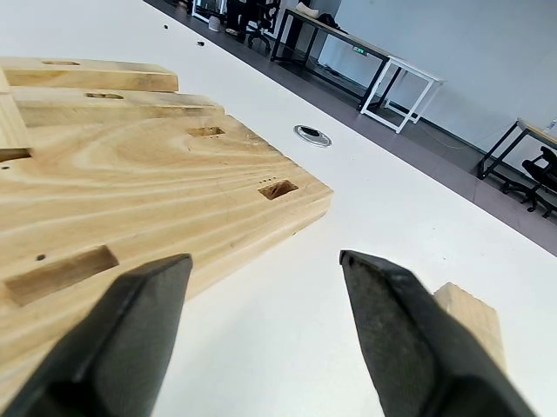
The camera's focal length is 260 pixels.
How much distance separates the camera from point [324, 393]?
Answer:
136mm
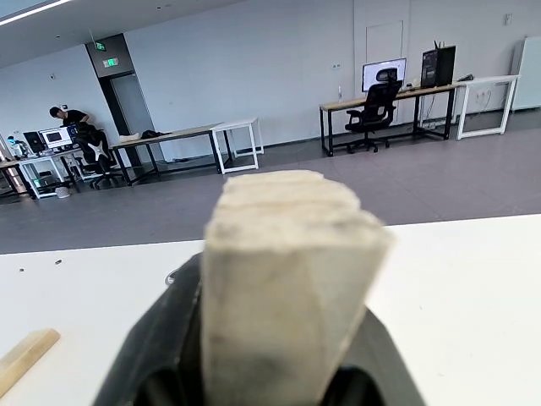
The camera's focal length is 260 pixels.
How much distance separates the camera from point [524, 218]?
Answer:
346mm
